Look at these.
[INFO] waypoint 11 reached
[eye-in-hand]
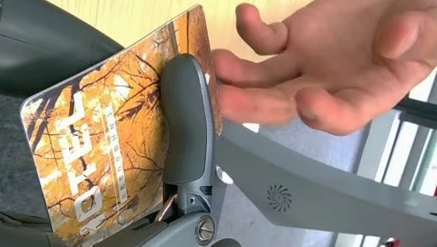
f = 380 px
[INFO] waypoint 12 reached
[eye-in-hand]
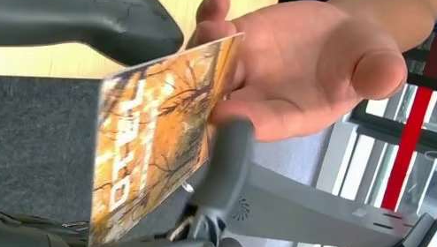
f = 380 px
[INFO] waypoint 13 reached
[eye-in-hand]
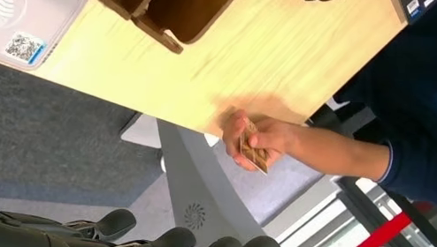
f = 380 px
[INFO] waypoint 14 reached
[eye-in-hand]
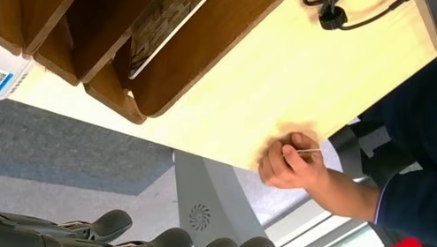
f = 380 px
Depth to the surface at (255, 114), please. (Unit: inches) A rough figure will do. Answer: 19
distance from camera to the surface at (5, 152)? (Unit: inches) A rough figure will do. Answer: 57
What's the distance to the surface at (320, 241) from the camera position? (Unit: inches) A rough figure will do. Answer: 161
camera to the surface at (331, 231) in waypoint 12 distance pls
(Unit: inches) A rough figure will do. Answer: 44
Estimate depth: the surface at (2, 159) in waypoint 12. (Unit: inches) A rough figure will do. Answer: 44
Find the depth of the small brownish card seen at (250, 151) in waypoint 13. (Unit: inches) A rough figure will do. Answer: 21
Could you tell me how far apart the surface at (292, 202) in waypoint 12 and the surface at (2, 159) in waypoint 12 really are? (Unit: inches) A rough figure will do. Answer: 36
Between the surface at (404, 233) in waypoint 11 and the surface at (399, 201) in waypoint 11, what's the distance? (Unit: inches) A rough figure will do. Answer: 4
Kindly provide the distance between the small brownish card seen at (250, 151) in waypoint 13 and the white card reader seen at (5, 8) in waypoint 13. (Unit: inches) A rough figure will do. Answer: 15
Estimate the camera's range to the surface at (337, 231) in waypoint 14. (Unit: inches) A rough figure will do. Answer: 156
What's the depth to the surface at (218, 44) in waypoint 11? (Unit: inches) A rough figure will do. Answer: 18
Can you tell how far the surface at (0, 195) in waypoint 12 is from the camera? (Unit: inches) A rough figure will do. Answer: 46
